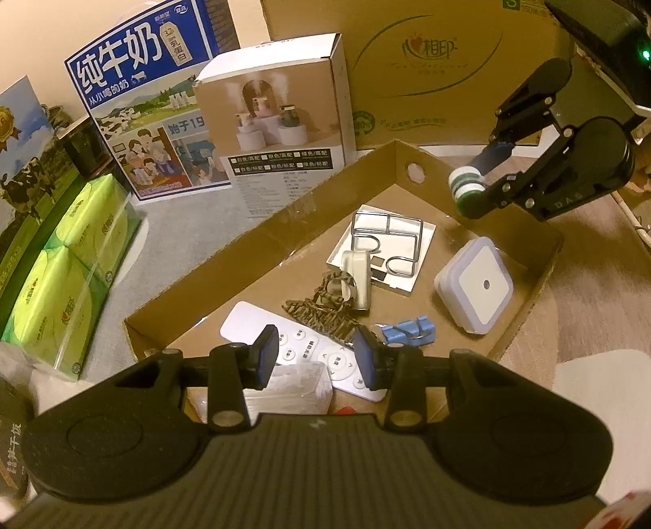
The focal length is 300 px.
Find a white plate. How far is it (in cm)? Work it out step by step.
Position in the image: (387, 244)
Edges: (346, 230), (423, 260)
Size in pixels = √((423 − 346)² + (260 − 230)²) = 83 px
Actual size ≈ 8.5 cm
Depth = focal length × actual size ÷ size in pixels = 300 × 8.5 ÷ 83 = 30.7 cm
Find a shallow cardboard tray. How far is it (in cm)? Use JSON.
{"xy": [285, 228], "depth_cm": 28.1}
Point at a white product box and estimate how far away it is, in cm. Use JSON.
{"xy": [285, 122], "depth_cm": 25.4}
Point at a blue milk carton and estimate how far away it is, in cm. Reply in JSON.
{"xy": [134, 94], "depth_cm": 29.2}
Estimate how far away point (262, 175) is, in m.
0.308
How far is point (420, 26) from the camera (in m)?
0.267
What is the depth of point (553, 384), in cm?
18.3
